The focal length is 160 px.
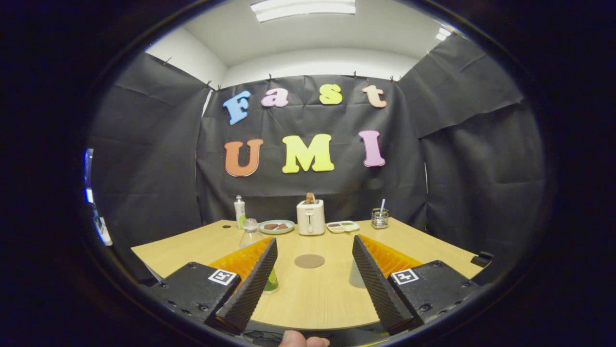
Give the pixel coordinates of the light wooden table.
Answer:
(313, 298)

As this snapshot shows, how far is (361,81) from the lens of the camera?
1.08m

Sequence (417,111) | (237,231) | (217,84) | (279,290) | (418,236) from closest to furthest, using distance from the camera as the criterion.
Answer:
1. (279,290)
2. (418,236)
3. (237,231)
4. (417,111)
5. (217,84)

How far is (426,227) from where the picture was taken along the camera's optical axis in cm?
89.4

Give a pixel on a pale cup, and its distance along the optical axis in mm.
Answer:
(357,279), 267 mm

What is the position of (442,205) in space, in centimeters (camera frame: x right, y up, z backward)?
(89.9, -22.5, -76.6)

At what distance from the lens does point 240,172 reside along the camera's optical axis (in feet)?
3.33

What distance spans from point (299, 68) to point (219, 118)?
0.98 m

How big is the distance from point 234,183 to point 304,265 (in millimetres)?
845

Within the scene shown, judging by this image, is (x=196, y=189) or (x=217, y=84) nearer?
(x=196, y=189)

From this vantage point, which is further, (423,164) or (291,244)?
(423,164)

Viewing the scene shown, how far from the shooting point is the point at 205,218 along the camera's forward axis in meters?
0.94

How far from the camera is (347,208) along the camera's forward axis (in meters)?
0.97

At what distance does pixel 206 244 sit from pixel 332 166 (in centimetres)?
88.4

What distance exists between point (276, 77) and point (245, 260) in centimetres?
154.5

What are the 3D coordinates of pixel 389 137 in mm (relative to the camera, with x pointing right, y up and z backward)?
(560, 332, -1003)

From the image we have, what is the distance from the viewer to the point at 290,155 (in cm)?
103.5

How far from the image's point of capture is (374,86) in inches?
41.57

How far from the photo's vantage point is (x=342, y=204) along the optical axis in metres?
0.97

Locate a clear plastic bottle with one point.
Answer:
[251, 232]
